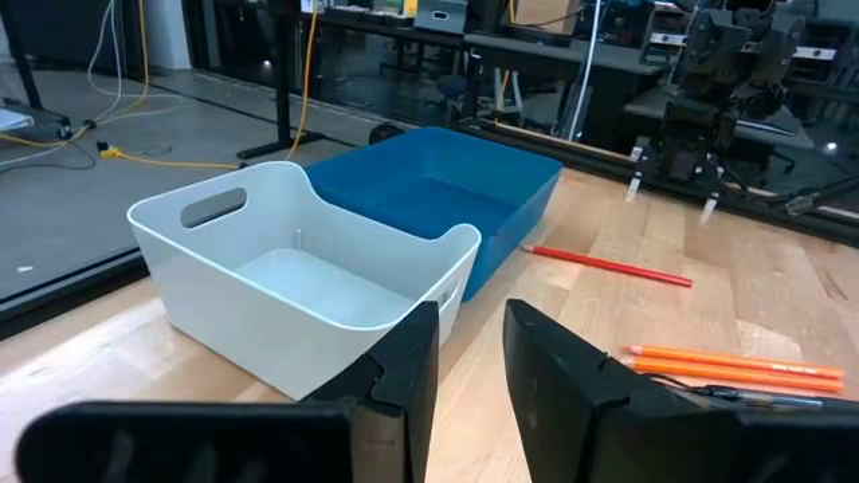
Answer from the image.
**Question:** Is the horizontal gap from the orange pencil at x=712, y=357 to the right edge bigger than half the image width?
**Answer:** no

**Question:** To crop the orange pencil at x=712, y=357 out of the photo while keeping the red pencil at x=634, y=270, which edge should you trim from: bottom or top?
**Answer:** bottom

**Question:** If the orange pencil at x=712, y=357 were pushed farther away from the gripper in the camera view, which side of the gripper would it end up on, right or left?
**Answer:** right

